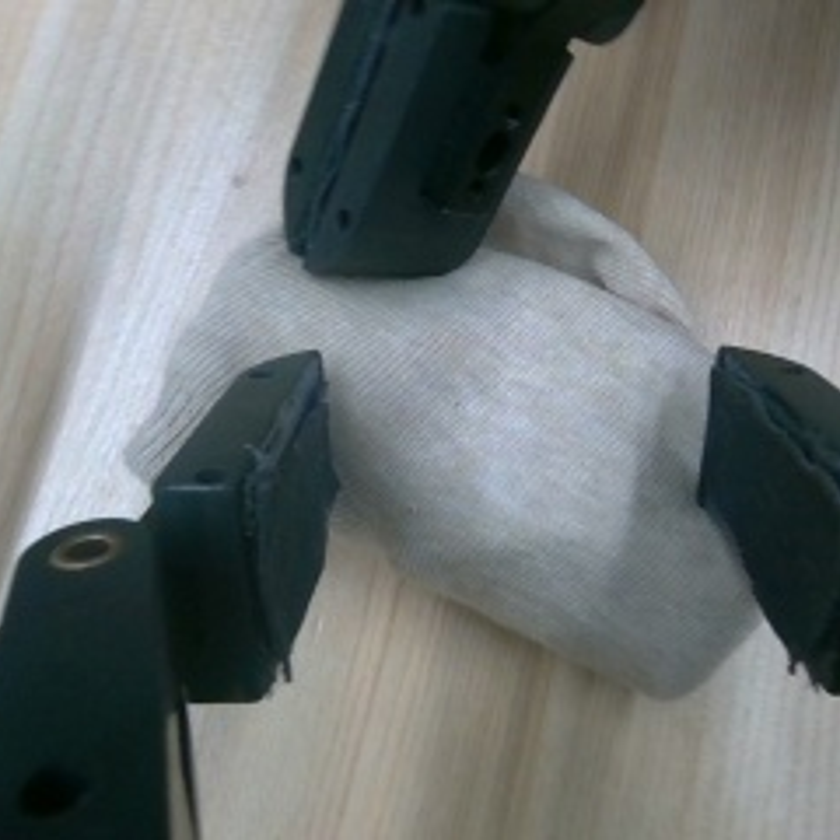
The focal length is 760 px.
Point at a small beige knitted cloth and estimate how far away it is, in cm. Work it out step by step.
Position in the image: (512, 435)
Edge pixels: (422, 584), (582, 203)
Apparent size = √((582 − 422)² + (584 − 203)²) = 413 px
Physical size ≈ 6.0 cm
Distance from the camera = focal length × physical size / apparent size = 760 × 6.0 / 413 = 11.0 cm
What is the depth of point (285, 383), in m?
0.088
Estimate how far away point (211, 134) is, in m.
0.148
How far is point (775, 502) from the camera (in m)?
0.081
